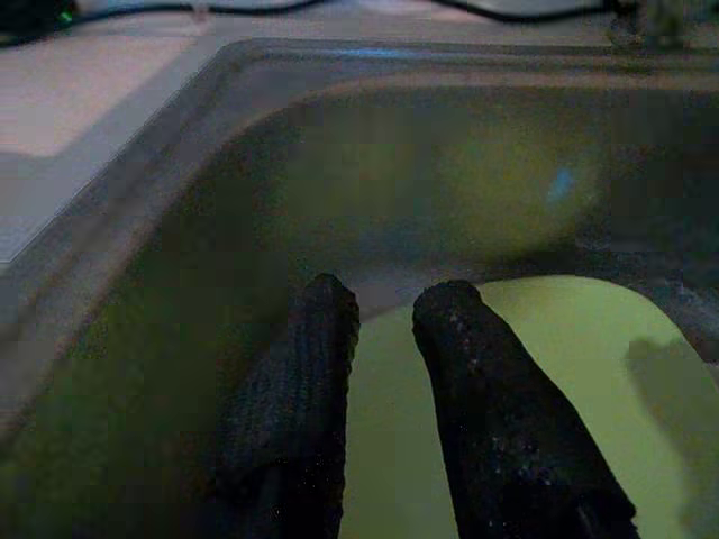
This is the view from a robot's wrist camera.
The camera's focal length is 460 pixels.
the spot at pixel (336, 137) or the spot at pixel (175, 137) nearer camera	The spot at pixel (175, 137)
the spot at pixel (329, 381) or the spot at pixel (669, 303) nearer camera	The spot at pixel (329, 381)
the spot at pixel (509, 75) or the spot at pixel (349, 253) nearer camera	The spot at pixel (509, 75)
